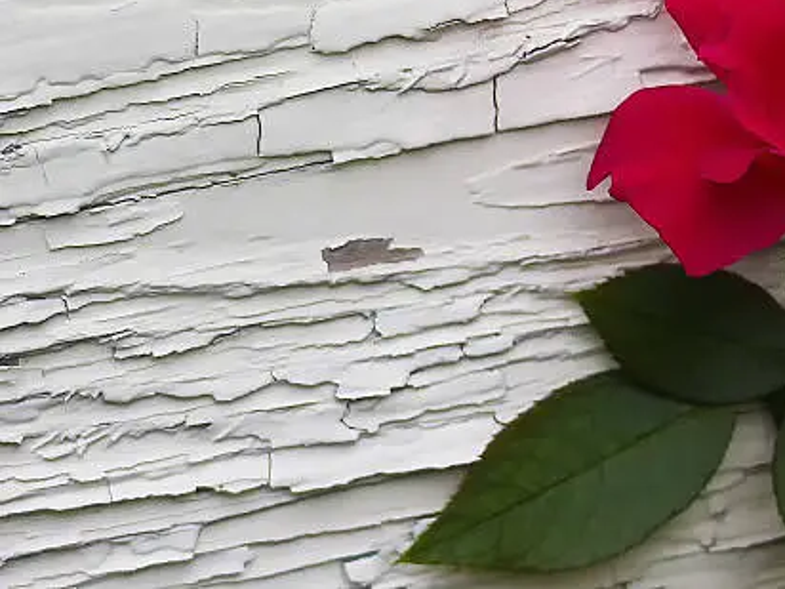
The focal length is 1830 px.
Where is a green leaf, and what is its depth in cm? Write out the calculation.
Pixel: (578, 481)
Edges: (406, 557), (730, 412)
Apparent size = sqrt((730 - 406)**2 + (557 - 412)**2) = 355 px
True size ~ 6.4 cm
Distance = focal length * true size / apparent size = 1830 * 6.4 / 355 = 33.0 cm
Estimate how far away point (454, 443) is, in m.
0.34
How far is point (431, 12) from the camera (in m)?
0.33
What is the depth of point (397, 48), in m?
0.33
